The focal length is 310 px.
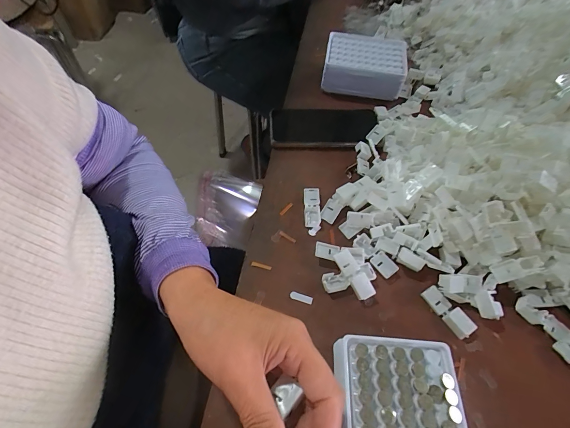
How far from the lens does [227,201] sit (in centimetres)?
90.9

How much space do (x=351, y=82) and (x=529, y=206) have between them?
32.2 cm

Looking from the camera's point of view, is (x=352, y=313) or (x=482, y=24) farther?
(x=482, y=24)

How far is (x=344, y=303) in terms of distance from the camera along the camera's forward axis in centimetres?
32.5

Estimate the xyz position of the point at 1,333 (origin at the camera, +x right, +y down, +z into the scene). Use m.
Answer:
(-0.154, 0.065, 0.167)

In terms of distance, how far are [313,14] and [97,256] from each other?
0.857 metres

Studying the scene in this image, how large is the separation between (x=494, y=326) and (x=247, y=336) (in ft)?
0.886

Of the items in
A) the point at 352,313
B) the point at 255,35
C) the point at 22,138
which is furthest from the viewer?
the point at 255,35

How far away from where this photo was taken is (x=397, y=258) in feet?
1.158

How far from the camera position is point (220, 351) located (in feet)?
0.657

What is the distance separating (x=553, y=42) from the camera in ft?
1.738

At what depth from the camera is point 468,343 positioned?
1.010ft

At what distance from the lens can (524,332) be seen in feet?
1.049

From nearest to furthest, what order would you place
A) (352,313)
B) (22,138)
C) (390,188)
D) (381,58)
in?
(22,138)
(352,313)
(390,188)
(381,58)

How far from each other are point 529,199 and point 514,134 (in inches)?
3.64

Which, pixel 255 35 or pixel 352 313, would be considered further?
pixel 255 35

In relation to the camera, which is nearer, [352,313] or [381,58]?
[352,313]

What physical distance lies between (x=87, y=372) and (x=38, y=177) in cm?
13.0

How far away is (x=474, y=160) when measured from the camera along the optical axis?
39.2 centimetres

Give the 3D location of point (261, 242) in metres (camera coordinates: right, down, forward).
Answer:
(-0.028, 0.033, 0.361)

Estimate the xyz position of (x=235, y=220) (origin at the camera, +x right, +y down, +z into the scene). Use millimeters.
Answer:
(-146, 18, 915)

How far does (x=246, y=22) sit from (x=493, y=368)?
0.958 m

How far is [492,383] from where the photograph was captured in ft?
0.958
